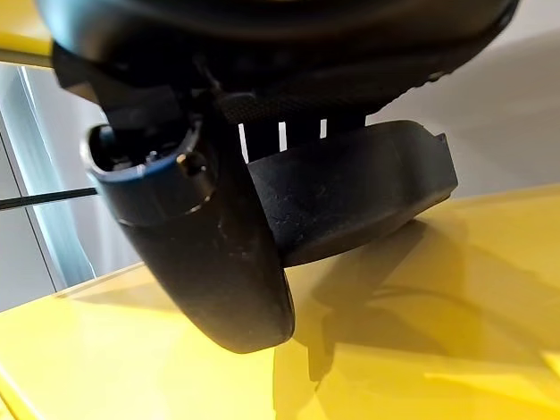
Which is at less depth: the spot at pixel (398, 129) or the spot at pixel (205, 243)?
That would be the spot at pixel (205, 243).
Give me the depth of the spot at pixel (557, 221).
Somewhere near 15.4 cm.
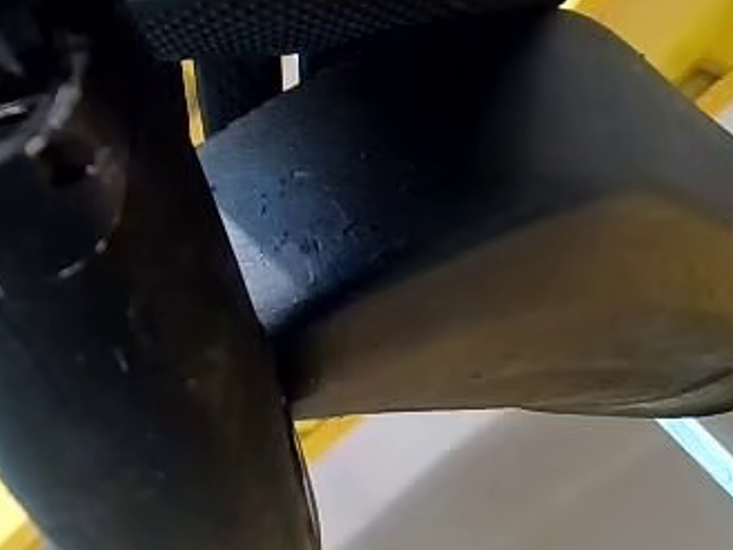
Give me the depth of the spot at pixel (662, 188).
Somewhere near 9.4 cm.
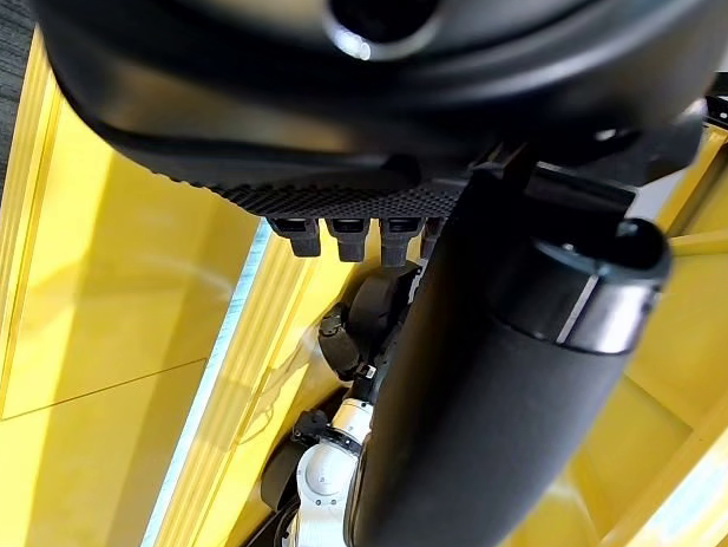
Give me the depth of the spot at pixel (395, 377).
Somewhere near 7.4 cm.
